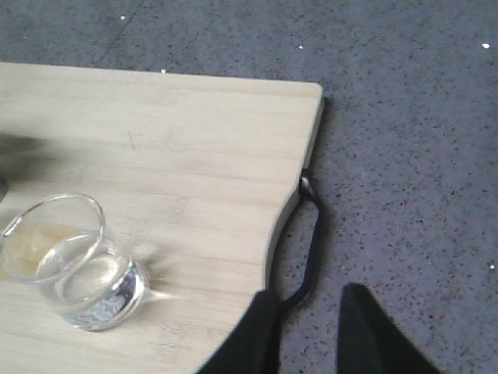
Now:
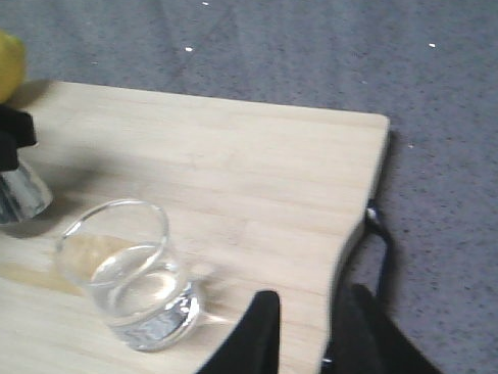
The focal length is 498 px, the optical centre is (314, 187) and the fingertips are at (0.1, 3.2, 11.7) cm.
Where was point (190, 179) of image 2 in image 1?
[129, 159]
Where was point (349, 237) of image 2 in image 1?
[284, 207]
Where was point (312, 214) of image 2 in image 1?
[249, 187]
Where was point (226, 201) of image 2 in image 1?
[166, 180]
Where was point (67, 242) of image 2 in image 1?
[8, 241]
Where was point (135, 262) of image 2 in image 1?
[77, 253]
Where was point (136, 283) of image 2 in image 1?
[80, 270]
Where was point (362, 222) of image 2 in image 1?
[296, 192]
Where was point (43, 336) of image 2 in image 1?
out of view
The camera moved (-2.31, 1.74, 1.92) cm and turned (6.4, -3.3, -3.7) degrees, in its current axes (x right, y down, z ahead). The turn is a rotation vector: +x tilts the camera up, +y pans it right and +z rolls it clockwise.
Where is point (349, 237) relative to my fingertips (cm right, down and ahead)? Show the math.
Match in image 1: (284, 207)
Lens distortion: small
With the camera's turn undone = (284, 207) rotated by (-6.4, 3.3, 3.7) degrees = (310, 262)
Disparity in x = 310 - 349 = -39 px
Pixels from centre = 310 - 314 = -4 px
Depth = (focal length * move right - pixels from centre * move ahead) / disparity = (498 * (-2.31) - (-4) * 1.92) / (-39) = (-1150.38 - (-7.68)) / (-39) = -1142.7 / (-39) = 29.3 cm
Right of the camera = (x - centre x) * depth / focal length = (349 - 314) * 29.3 / 498 = 2.1 cm
Down from the camera = (y - centre y) * depth / focal length = (237 - 187) * 29.3 / 498 = 2.9 cm
From the fingertips = (right, down, depth) - fingertips = (2.1, 2.9, 29.3) - (0.1, 3.2, 11.7) = (2.0, -0.3, 17.6) cm
Between the fingers? no
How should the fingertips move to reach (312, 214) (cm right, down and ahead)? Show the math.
Match in image 1: (249, 187)
Lens distortion: small
With the camera's turn undone = (249, 187) rotated by (-6.4, 3.3, 3.7) degrees = (276, 239)
Disparity in x = 276 - 312 = -36 px
Pixels from centre = 276 - 314 = -38 px
Depth = (focal length * move right - pixels from centre * move ahead) / disparity = (498 * (-2.31) - (-38) * 1.92) / (-36) = (-1150.38 - (-72.96)) / (-36) = -1077.42 / (-36) = 29.9 cm
Right of the camera = (x - centre x) * depth / focal length = (312 - 314) * 29.9 / 498 = -0.1 cm
Down from the camera = (y - centre y) * depth / focal length = (214 - 187) * 29.9 / 498 = 1.6 cm
From the fingertips = (right, down, depth) - fingertips = (-0.1, 1.6, 29.9) - (0.1, 3.2, 11.7) = (-0.2, -1.6, 18.2) cm
Between the fingers? no
